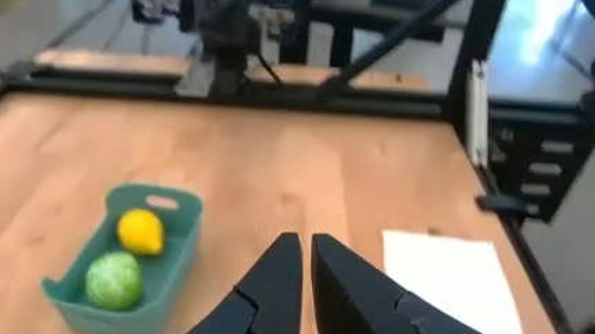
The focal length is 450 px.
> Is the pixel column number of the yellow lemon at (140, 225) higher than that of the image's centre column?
no
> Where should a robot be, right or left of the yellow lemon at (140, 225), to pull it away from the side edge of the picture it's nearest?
right
